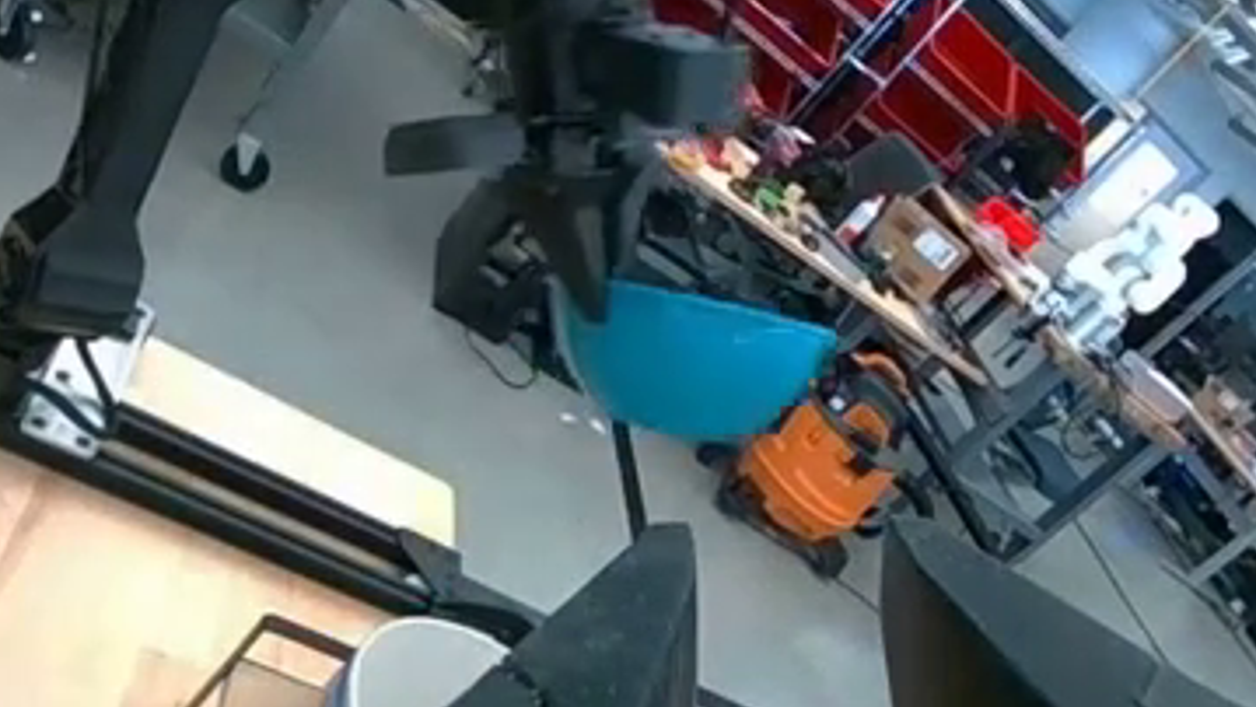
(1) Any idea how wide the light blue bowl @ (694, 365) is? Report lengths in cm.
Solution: 7.1
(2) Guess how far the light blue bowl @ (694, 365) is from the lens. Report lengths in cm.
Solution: 53.8
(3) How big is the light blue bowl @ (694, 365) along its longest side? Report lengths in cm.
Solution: 12.1
